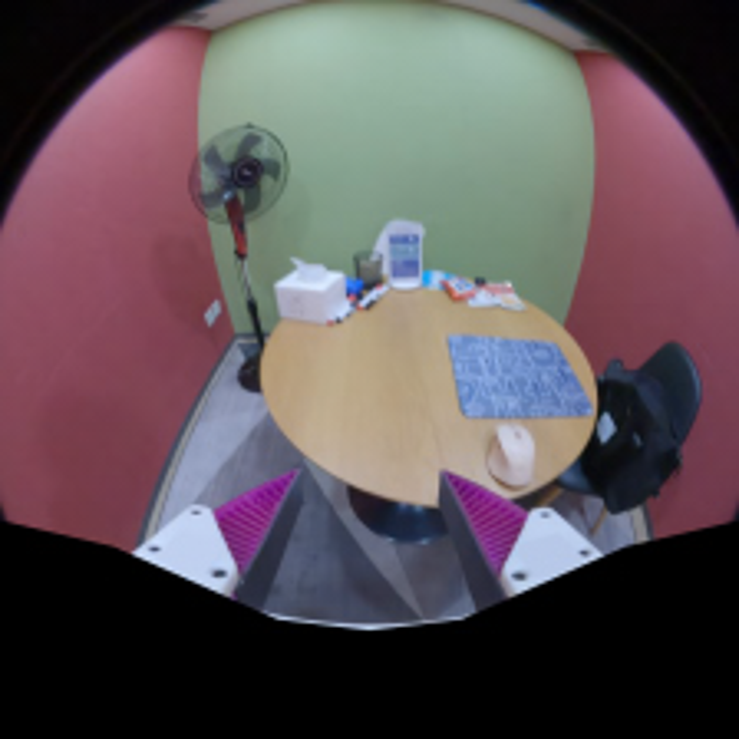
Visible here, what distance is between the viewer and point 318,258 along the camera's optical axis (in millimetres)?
1559

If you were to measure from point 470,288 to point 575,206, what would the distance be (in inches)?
53.35

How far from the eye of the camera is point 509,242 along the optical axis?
4.822 feet

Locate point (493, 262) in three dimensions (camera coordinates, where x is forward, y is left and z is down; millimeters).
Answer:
(1566, -751, -648)

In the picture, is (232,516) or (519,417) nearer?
(232,516)

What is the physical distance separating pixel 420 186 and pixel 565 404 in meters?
1.310

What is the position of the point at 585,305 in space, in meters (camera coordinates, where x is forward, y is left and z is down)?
(1.525, -1.474, -0.434)

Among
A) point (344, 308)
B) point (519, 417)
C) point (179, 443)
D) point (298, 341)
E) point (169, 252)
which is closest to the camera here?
point (519, 417)

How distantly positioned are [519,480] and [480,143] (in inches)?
62.12

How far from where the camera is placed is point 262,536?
0.089 metres

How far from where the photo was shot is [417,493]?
372mm

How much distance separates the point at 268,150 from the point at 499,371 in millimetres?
1162

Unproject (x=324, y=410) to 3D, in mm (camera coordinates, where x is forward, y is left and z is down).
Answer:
(496, 79, 73)

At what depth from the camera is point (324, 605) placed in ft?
2.445

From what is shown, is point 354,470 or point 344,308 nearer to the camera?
point 354,470

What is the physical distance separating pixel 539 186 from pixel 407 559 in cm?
199.0

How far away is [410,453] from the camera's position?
425 millimetres

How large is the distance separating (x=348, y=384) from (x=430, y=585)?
2.757 ft

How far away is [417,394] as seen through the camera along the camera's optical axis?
1.706 feet

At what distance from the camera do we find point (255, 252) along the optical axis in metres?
1.502

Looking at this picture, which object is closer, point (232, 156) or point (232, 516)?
point (232, 516)

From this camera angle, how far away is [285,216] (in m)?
1.376

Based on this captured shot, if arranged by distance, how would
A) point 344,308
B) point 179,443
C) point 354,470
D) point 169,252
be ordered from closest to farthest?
point 354,470
point 344,308
point 169,252
point 179,443
